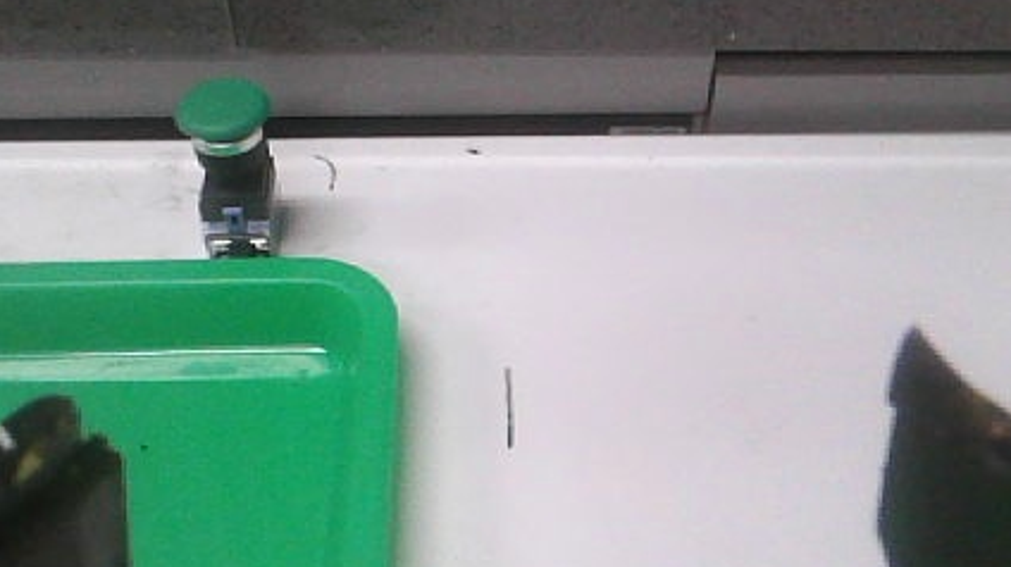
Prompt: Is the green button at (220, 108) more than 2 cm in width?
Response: yep

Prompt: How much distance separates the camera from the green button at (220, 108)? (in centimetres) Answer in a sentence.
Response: From the lens, the green button at (220, 108) is about 48.0 cm away.

